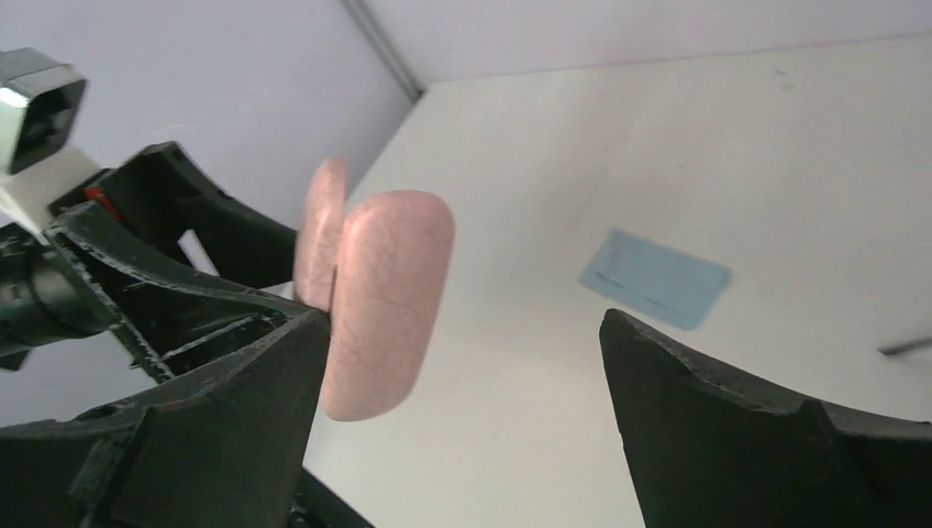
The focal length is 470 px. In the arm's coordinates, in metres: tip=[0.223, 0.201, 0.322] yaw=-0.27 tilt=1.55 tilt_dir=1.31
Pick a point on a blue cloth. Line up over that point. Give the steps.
Blue cloth: at (668, 285)
Spot straight below the gripper: (655, 502)
Gap right in the picture ≈ 0.058 m
Gap up in the picture ≈ 0.194 m
Picture right, in the arm's axes = (cos(yaw), sin(yaw)) = (cos(-0.27), sin(-0.27)) = (0.964, -0.267)
Picture up, in the arm's axes = (-sin(yaw), cos(yaw)) = (0.267, 0.964)
Move = gap right × picture right + gap up × picture up = 0.058 × (0.964, -0.267) + 0.194 × (0.267, 0.964) = (0.108, 0.172) m
New position = tip + move = (0.223, 0.201) + (0.108, 0.172) = (0.331, 0.373) m
Length of the move = √(0.108² + 0.172²) = 0.203 m
Lined up before the move (within 0.02 m)? 0.203 ≥ 0.02, so no
